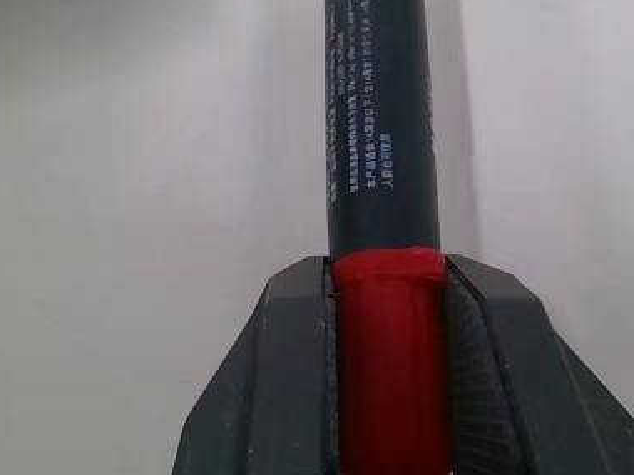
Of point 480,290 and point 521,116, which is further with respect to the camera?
point 521,116

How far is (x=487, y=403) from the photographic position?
68mm

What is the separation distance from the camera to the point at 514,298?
7.8 cm

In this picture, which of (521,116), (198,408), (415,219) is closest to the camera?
(198,408)

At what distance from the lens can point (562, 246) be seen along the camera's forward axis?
0.420 feet

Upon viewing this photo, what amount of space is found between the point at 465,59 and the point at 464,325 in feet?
0.283

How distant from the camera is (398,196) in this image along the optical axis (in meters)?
0.093

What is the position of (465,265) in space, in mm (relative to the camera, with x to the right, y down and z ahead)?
(21, 4, 91)

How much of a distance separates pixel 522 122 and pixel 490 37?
0.94 inches

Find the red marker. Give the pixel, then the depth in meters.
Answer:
(370,51), 0.100 meters

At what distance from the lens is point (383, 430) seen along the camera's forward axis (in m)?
0.080

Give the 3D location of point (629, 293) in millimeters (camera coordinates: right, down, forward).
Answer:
(59, 11, 125)

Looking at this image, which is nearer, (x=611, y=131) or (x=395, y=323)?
(x=395, y=323)

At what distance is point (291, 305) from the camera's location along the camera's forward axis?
0.257 ft

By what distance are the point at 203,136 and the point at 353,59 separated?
46 millimetres

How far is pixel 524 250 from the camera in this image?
12.7 cm

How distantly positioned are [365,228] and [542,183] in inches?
2.33

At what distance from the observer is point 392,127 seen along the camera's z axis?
96mm
